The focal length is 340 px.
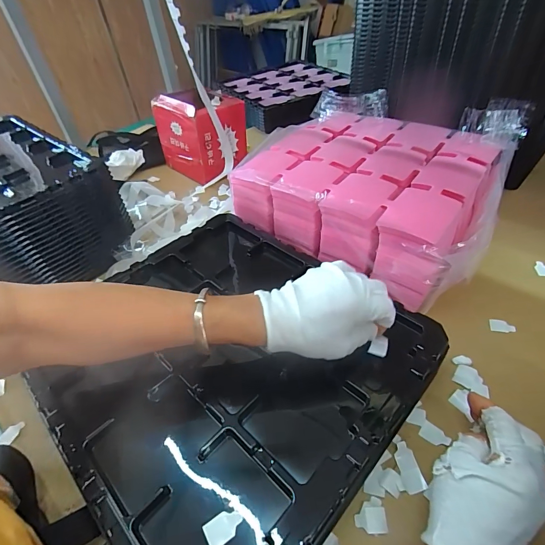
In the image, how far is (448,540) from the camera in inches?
8.79

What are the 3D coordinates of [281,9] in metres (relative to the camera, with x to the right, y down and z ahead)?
(0.055, -1.627, 2.089)

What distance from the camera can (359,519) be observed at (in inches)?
11.09

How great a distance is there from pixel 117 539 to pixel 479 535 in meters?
0.246

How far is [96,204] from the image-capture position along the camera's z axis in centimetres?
48.3

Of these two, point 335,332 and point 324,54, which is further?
point 324,54

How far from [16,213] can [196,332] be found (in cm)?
30.7

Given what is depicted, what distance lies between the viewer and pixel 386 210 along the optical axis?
0.402 meters

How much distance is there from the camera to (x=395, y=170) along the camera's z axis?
46.1cm

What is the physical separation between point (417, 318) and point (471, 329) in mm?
100

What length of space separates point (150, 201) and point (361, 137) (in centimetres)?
37.1

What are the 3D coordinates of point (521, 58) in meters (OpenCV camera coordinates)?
(0.354, -0.305, 0.481)

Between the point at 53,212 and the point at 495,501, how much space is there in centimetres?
54.8

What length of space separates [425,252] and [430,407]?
0.161m

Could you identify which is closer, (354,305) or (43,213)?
(354,305)

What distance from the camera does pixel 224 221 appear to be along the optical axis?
1.694ft

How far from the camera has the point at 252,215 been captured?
519 millimetres

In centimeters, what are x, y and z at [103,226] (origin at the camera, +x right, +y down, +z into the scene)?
(-25.4, -6.9, 50.7)

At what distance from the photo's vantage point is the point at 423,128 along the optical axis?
540 mm

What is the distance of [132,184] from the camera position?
2.184ft

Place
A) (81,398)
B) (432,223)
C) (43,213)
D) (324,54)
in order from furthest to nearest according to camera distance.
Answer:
(324,54) → (43,213) → (432,223) → (81,398)

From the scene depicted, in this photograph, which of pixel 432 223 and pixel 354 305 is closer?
pixel 354 305

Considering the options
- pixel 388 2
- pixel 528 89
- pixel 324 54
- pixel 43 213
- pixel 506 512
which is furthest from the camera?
pixel 324 54
